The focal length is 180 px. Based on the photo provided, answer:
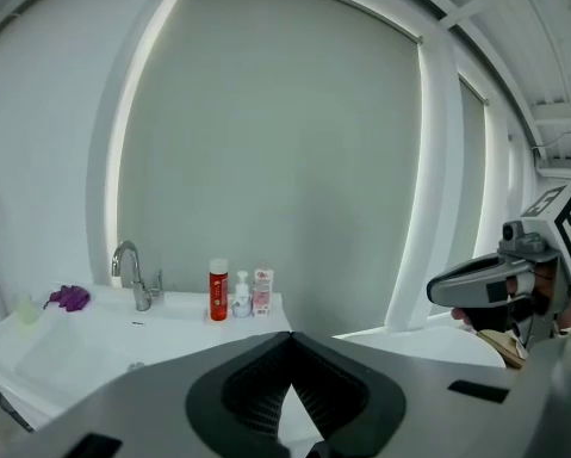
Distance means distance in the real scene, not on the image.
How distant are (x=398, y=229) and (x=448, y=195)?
0.355 m

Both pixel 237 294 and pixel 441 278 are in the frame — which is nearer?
pixel 441 278

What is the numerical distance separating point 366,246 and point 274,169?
0.605m

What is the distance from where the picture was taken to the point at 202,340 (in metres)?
0.466

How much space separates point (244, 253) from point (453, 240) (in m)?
1.474

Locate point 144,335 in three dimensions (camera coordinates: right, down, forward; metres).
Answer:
(-0.443, 0.321, 0.424)

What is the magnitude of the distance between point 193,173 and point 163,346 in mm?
630

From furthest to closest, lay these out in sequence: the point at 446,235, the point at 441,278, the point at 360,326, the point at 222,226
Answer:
the point at 360,326 → the point at 446,235 → the point at 222,226 → the point at 441,278

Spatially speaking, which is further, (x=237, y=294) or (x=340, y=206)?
(x=340, y=206)

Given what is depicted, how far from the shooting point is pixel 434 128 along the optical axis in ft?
2.641

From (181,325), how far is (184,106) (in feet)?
2.759

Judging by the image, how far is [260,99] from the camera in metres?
0.690

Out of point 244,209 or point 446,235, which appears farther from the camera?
point 446,235

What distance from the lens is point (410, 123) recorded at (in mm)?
854

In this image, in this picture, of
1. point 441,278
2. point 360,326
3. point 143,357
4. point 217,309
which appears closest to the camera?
point 441,278

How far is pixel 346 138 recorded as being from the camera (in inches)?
31.13

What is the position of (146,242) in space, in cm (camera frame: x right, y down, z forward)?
(-60.6, 5.0, 67.6)

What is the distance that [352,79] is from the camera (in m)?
0.749

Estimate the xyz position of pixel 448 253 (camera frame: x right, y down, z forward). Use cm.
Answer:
(98.7, 13.2, 84.6)

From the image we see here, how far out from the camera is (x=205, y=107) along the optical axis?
0.652 meters

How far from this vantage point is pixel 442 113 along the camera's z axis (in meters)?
0.744

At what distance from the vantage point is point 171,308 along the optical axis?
0.551m

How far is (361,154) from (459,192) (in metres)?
0.671
